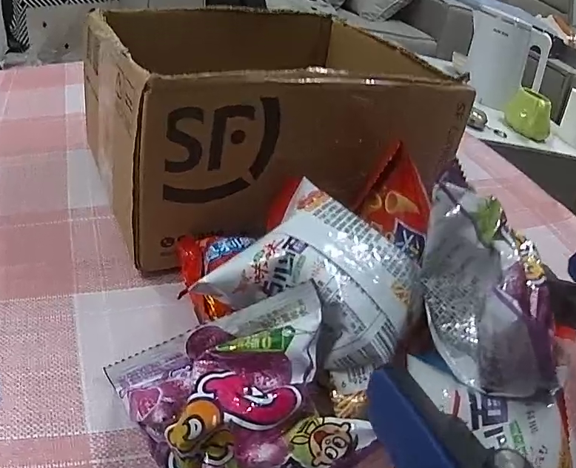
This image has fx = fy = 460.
What's the distance to pixel <449, 440> from the camera position?
(a) 5 inches
(b) 3 inches
(c) 2 inches
(b) 3 inches
What's the distance to pixel <249, 386> from the camera position?
(a) 13 inches
(b) 4 inches
(c) 6 inches
(d) 9 inches
(c) 6 inches
What's the distance to pixel <316, 110> from the camera position?
(a) 13 inches
(b) 5 inches
(c) 7 inches
(d) 9 inches
(d) 9 inches
